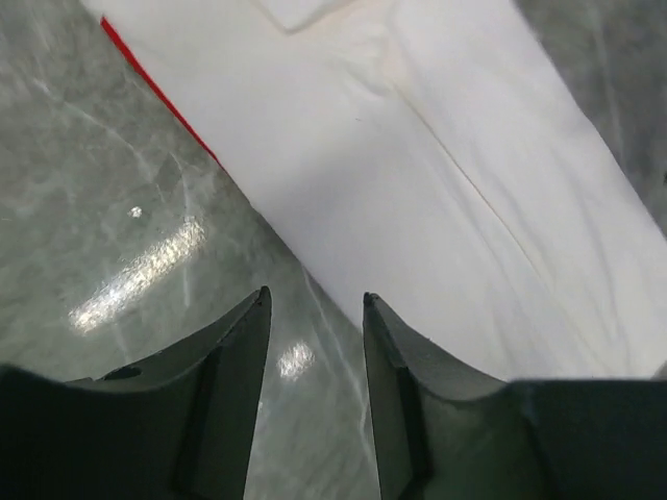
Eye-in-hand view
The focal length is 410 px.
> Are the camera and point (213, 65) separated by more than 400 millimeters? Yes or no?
no
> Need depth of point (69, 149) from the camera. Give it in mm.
It's about 240 millimeters away.
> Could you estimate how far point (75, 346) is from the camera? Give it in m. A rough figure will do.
It's about 0.24 meters away.
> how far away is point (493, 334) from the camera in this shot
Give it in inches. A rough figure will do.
Looks like 12 inches.
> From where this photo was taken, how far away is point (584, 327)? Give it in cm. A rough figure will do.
That's 34 centimeters.
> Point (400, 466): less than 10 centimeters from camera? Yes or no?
yes
